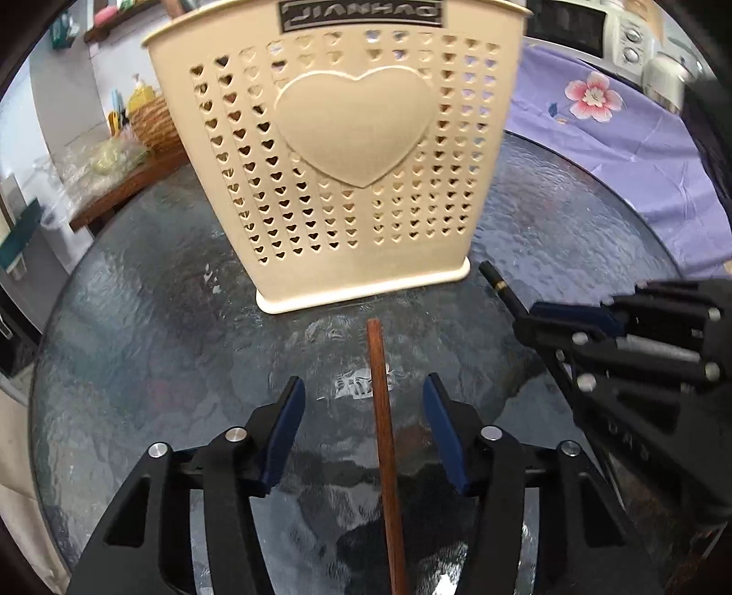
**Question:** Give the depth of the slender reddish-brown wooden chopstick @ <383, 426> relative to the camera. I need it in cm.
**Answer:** 11.6 centimetres

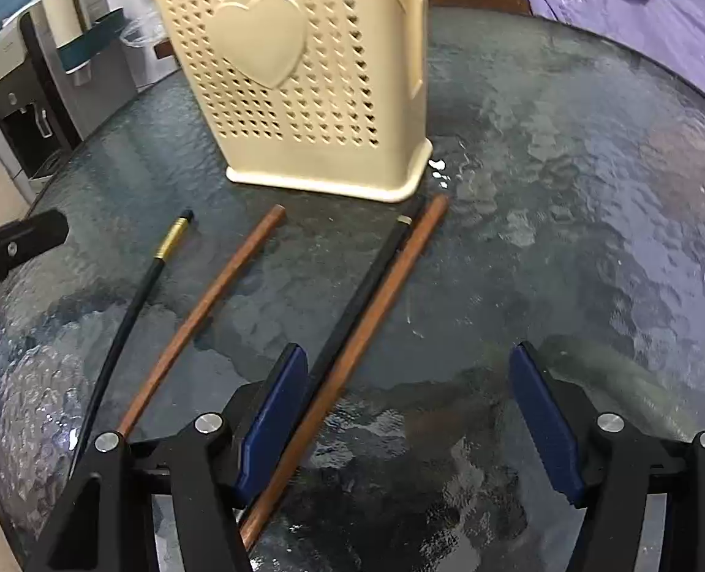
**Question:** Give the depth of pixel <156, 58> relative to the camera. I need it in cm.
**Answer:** 72.4 centimetres

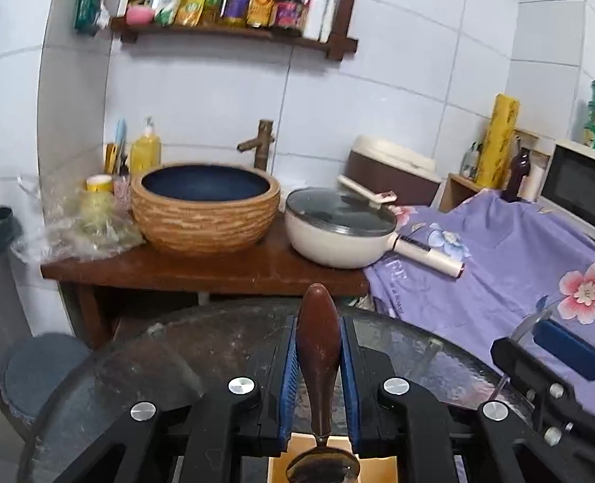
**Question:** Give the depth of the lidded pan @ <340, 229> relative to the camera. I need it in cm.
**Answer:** 69.9 centimetres

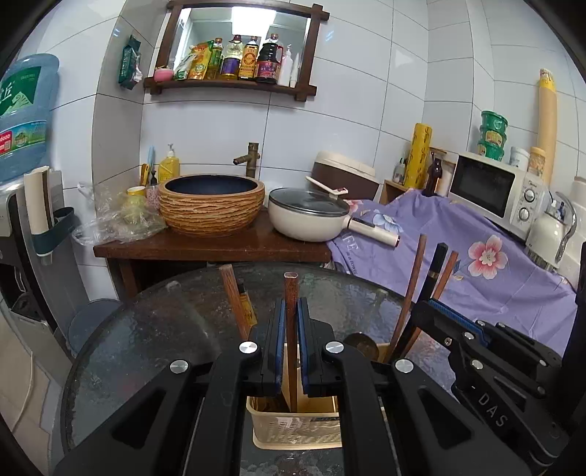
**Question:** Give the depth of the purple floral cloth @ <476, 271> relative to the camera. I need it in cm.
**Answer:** 58.0 centimetres

